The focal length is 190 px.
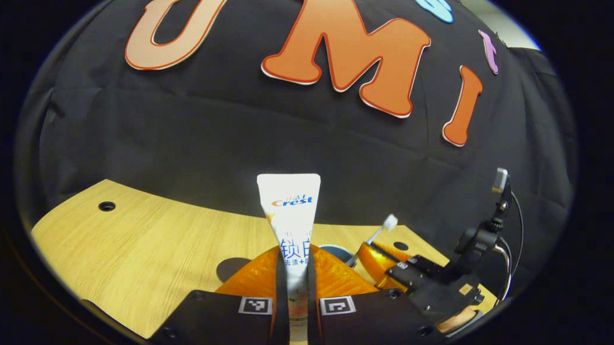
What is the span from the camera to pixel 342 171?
0.484 meters

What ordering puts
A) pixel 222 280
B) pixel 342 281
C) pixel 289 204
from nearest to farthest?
pixel 342 281 < pixel 289 204 < pixel 222 280

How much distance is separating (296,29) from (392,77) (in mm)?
260

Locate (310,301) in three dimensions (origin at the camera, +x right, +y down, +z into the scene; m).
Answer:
(0.003, 0.069, 0.069)

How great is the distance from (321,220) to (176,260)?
42.8 cm

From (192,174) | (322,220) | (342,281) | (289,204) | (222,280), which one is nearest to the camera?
(342,281)

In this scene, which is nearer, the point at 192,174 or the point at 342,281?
the point at 342,281

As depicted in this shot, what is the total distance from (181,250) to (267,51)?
20.93 inches

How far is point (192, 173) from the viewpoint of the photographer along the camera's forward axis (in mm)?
416

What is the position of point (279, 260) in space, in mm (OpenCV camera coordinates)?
(-17, 66, 111)

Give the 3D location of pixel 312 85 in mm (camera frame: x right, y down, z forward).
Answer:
(14, -211, 364)

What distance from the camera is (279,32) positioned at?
29.2 centimetres

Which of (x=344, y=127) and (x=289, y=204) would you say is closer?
(x=289, y=204)

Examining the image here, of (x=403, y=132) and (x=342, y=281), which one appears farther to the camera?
(x=403, y=132)

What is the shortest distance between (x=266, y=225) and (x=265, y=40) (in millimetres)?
545

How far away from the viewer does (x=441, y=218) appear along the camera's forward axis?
2.178 feet

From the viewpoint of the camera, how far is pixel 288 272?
10.3cm

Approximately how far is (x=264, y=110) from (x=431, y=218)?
789 millimetres

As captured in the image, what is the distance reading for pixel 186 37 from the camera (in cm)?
24.7

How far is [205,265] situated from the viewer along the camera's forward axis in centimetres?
31.2

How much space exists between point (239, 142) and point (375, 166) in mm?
357

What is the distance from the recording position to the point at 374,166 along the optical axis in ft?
1.620

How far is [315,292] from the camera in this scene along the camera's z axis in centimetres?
7.7
